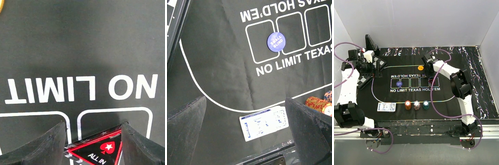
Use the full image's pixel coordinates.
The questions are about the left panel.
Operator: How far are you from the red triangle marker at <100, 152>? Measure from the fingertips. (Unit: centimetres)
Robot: Around 3.2 centimeters to the red triangle marker at <100, 152>.
